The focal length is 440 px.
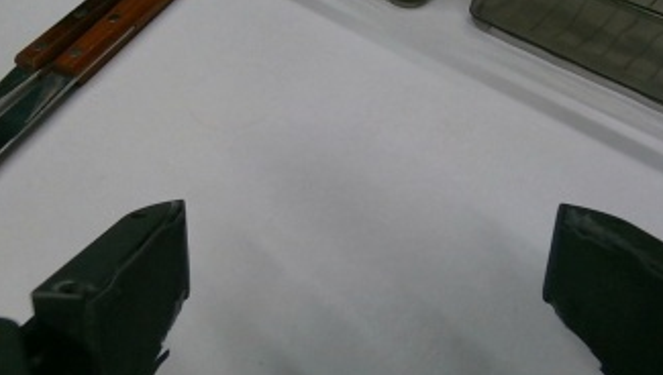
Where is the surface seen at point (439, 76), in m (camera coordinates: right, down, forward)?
(0.045, -0.046, 0.185)

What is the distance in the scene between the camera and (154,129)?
0.171 m

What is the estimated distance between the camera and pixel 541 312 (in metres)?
0.125

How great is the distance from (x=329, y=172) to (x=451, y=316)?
63 mm

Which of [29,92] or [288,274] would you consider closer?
[288,274]

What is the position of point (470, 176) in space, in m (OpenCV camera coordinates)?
(0.048, -0.004, 0.154)

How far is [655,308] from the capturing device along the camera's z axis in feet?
0.225

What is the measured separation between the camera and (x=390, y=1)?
218 mm

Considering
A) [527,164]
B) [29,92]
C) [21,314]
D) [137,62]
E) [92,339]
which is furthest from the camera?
[137,62]

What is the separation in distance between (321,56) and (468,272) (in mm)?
113

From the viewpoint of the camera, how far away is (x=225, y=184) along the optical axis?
6.08 inches

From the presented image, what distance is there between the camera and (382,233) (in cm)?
14.1

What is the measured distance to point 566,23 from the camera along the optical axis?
0.174 metres

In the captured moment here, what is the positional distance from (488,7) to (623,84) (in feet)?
0.204

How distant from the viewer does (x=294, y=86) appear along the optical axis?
18.3cm

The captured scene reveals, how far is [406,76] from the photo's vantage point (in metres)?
0.185

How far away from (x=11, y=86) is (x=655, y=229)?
244 mm

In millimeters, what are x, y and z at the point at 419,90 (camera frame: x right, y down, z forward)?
(35, -39, 180)

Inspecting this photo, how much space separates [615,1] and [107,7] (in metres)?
0.213

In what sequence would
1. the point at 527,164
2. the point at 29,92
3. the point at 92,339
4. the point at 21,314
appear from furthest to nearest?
the point at 29,92
the point at 527,164
the point at 21,314
the point at 92,339

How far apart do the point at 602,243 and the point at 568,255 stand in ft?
0.034

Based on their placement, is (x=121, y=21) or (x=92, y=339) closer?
(x=92, y=339)

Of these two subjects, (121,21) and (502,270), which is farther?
(121,21)
